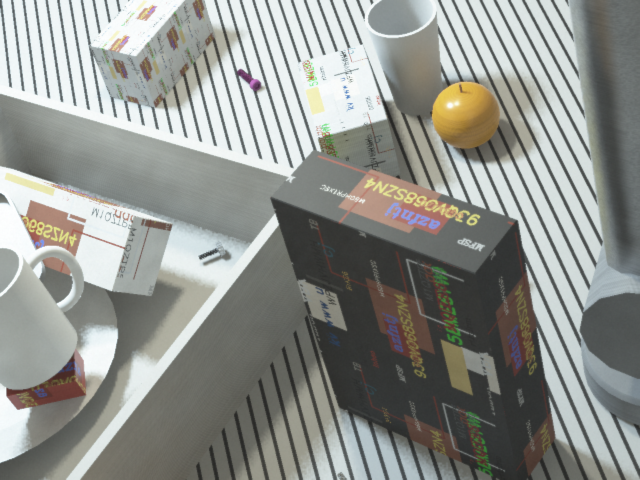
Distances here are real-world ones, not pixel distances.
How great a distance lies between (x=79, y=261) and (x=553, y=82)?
1.705 feet

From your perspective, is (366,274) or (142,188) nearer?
(366,274)

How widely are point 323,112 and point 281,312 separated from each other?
22.5 centimetres

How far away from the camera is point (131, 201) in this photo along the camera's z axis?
1622mm

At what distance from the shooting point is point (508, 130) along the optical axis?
159.0 centimetres

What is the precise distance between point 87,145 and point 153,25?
189mm

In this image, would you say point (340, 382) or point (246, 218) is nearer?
point (340, 382)

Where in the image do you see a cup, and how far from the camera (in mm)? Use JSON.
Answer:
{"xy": [408, 52], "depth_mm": 1564}

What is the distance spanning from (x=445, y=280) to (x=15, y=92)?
0.64m

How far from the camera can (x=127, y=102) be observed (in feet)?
5.74

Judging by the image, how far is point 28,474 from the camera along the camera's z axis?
1410 mm

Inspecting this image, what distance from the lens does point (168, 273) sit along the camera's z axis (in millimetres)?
1547

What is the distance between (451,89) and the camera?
155.9 cm

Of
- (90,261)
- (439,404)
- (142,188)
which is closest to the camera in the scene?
(439,404)

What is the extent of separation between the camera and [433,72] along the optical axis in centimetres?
159.9

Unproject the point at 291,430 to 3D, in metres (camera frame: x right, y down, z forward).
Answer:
(-0.025, 0.166, 1.386)

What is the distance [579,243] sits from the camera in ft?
4.81

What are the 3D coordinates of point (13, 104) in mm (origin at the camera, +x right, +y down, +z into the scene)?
(-310, -137, 1610)
